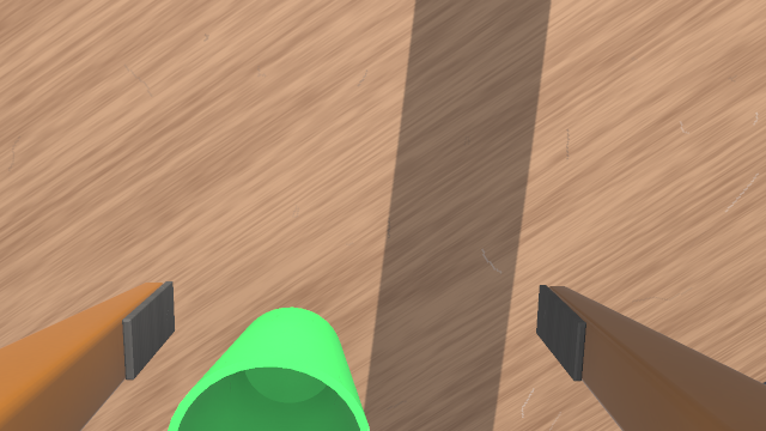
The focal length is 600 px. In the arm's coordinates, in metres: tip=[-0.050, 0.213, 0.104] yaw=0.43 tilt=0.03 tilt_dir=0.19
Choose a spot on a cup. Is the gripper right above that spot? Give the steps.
Cup: pixel (277, 387)
Where the gripper would land: (351, 216)
Gap right in the image ≈ -0.032 m
Gap up in the image ≈ -0.078 m
Image right, in the arm's axes = (cos(yaw), sin(yaw)) = (cos(0.43), sin(0.43)) = (0.909, 0.417)
Image up, in the arm's axes = (-sin(yaw), cos(yaw)) = (-0.417, 0.909)
Move = gap right × image right + gap up × image up = -0.032 × (0.909, 0.417) + (-0.078) × (-0.417, 0.909) = (0.003, -0.084) m
Target = tip + move = (-0.050, 0.213) + (0.003, -0.084) = (-0.047, 0.129) m
Distance to move = √(0.003² + (-0.084)²) = 0.084 m
Lined up (within 0.02 m)? 0.084 ≥ 0.02, so no
